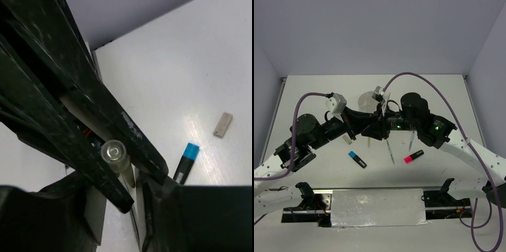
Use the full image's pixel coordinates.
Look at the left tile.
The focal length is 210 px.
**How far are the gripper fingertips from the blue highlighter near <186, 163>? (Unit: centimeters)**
31.2 centimeters.

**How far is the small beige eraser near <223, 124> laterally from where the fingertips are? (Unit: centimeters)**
20.4 centimeters to the right.

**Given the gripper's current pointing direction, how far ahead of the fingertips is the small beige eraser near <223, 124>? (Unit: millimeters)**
200 millimeters.

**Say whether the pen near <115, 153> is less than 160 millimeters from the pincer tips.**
Yes.

